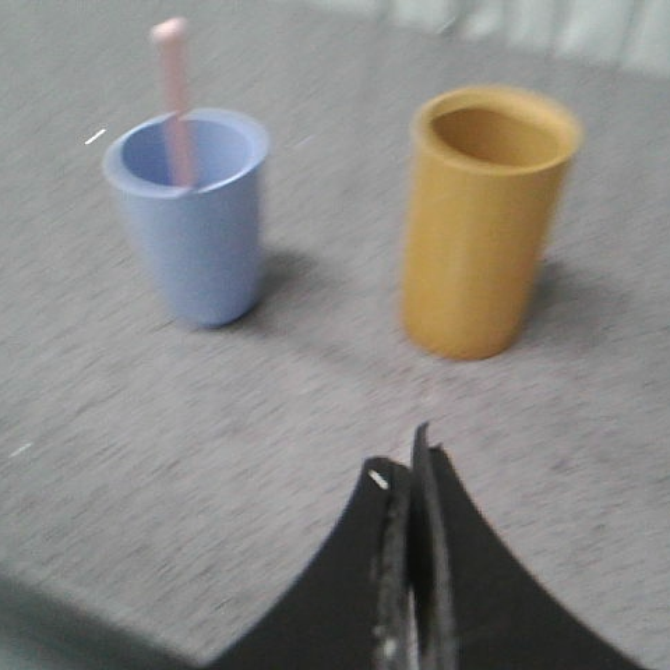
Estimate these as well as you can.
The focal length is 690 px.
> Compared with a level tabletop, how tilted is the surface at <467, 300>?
~89°
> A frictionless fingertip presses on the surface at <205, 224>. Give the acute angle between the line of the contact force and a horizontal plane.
~5°
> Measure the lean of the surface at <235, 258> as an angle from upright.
~7°
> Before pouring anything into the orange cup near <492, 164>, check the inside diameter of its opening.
~2.9 inches
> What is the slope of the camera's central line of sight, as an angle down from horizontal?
~46°
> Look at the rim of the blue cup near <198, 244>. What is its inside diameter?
~2.9 inches
